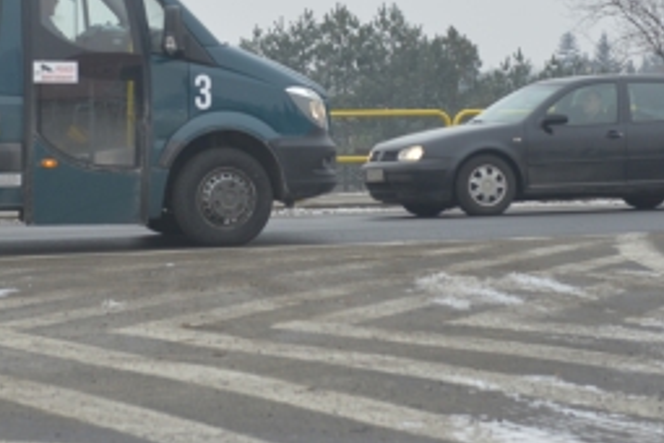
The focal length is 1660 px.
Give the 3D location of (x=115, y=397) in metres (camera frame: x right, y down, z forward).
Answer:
(-0.82, 0.67, 6.34)

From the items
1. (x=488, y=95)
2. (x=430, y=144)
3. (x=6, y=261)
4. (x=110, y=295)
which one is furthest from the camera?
(x=488, y=95)

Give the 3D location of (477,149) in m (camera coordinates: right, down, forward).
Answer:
(1.45, -0.72, 16.75)

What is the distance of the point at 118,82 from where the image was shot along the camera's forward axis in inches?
481

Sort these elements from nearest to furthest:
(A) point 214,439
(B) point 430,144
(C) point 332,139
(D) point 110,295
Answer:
(A) point 214,439 < (D) point 110,295 < (C) point 332,139 < (B) point 430,144

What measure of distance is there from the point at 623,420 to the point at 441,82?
26.1m

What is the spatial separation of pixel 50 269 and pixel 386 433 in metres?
5.15

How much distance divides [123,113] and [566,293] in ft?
13.7

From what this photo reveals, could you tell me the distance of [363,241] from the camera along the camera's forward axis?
1290cm

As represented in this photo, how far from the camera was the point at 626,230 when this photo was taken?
545 inches

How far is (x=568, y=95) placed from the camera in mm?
17213

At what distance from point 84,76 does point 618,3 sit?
43860 mm

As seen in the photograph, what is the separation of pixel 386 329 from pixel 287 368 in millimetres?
1152

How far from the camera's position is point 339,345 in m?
7.56

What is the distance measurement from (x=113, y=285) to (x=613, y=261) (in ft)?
11.0

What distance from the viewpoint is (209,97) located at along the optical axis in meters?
12.4

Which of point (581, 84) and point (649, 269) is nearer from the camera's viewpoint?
point (649, 269)

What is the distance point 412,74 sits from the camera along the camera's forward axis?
144ft

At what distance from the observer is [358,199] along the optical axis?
839 inches

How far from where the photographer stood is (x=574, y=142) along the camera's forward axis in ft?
56.1

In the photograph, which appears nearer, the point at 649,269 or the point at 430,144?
the point at 649,269

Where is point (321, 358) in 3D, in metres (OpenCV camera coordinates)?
(-0.05, 0.58, 7.21)

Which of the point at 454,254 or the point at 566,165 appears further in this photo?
the point at 566,165
